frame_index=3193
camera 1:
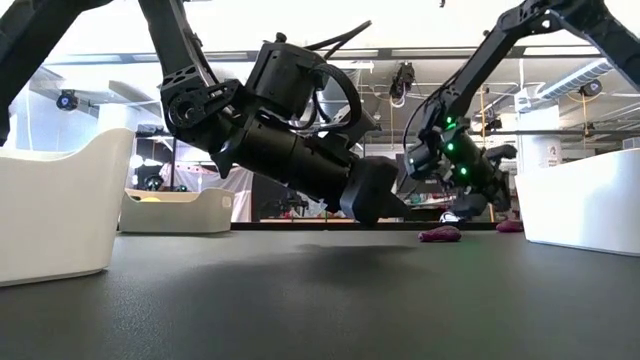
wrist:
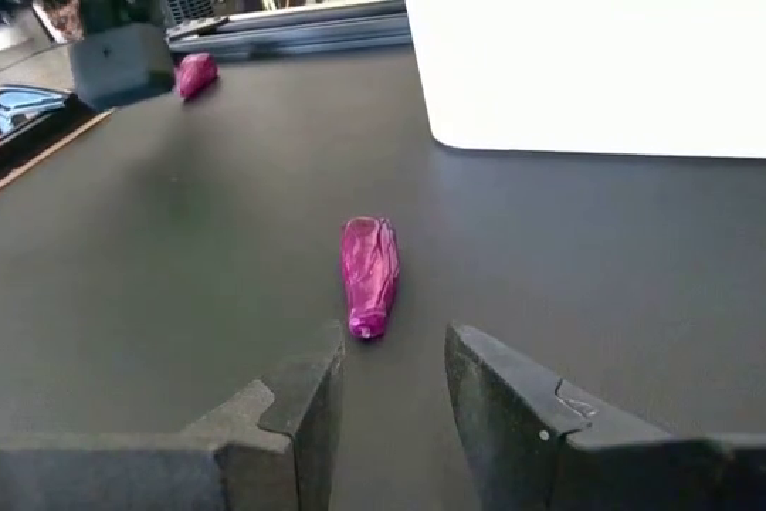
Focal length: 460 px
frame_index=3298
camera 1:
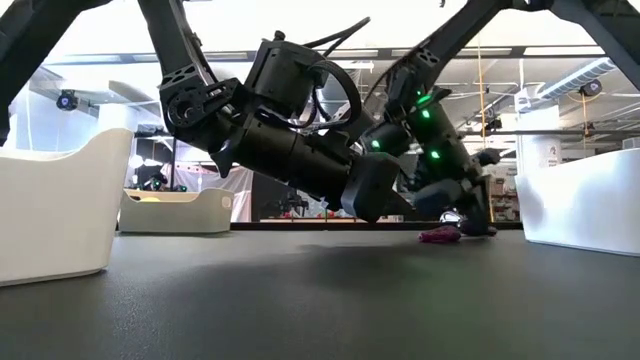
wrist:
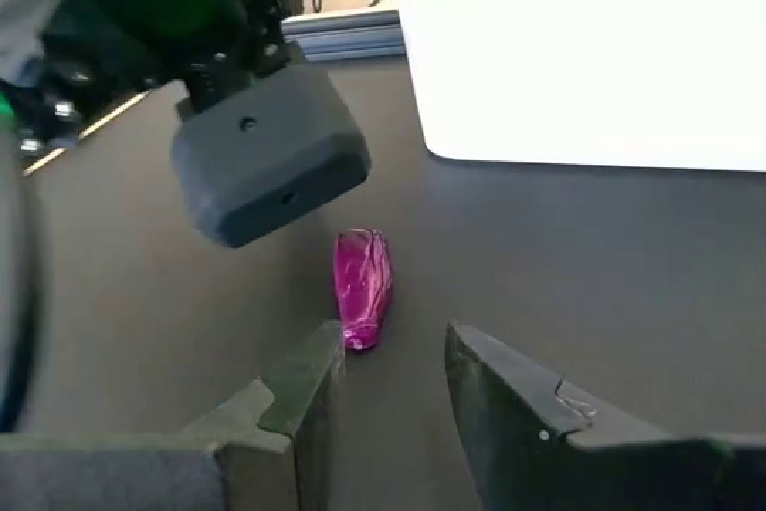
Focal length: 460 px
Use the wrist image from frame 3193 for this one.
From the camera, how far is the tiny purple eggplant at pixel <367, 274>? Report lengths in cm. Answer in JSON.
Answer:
{"result_cm": 16.3}
